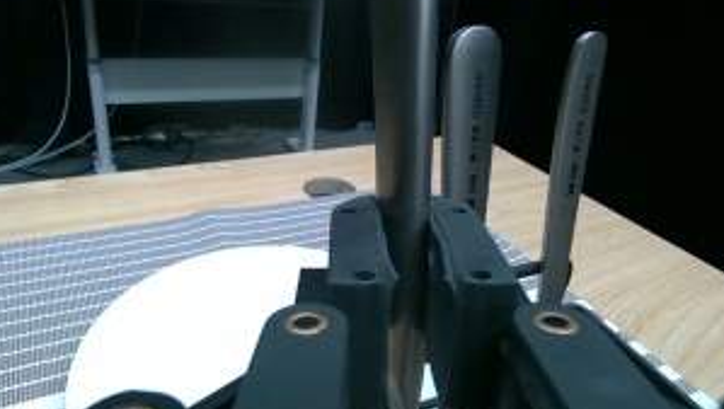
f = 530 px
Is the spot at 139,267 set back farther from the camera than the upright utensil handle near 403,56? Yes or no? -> Yes
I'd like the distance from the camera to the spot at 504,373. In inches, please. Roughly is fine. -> 3
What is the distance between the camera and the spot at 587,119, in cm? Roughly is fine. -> 13
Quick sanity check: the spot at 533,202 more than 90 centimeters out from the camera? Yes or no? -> No
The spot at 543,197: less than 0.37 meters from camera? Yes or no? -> No
